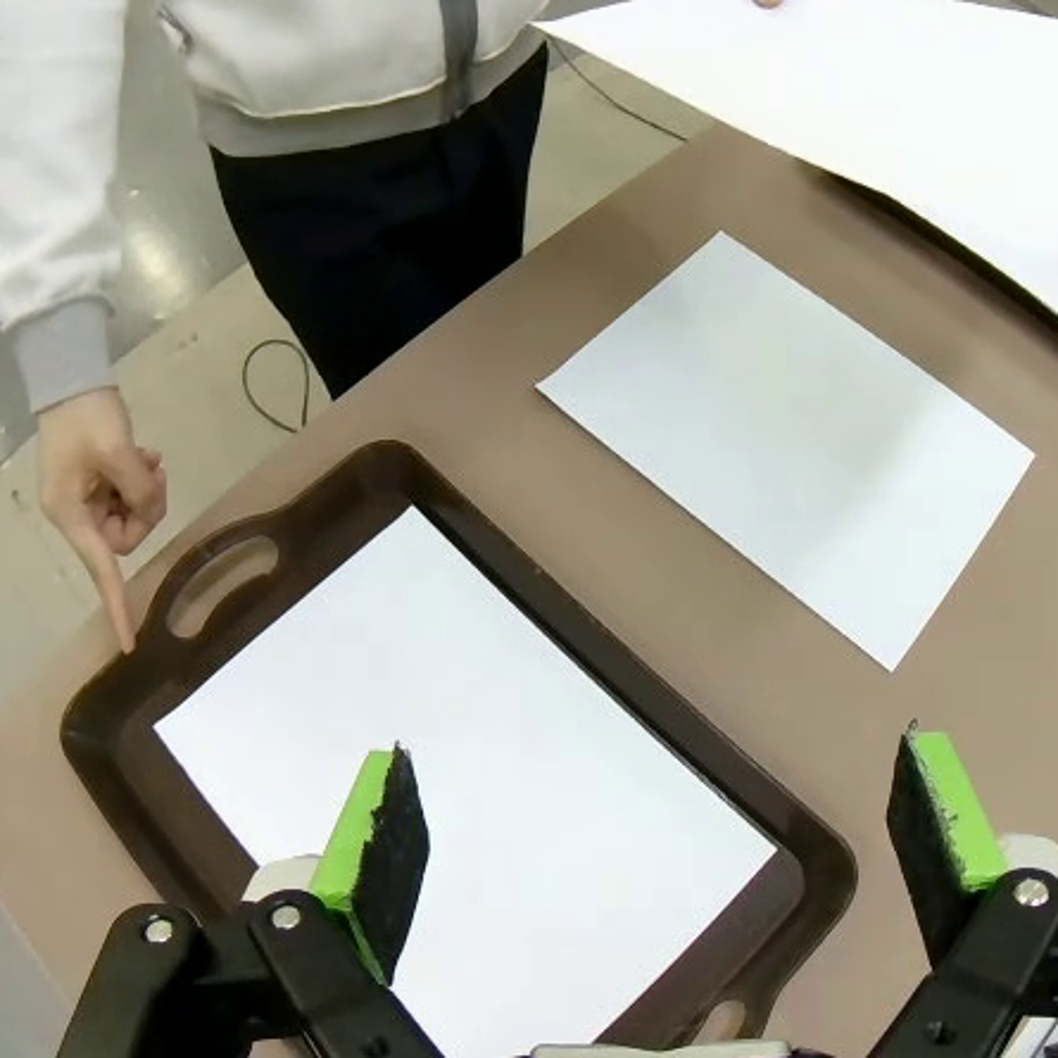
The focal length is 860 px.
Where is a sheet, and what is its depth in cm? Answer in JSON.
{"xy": [769, 412], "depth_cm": 57.9}
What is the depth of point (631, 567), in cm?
52.0
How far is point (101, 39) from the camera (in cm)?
36.7
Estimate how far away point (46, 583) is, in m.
1.362
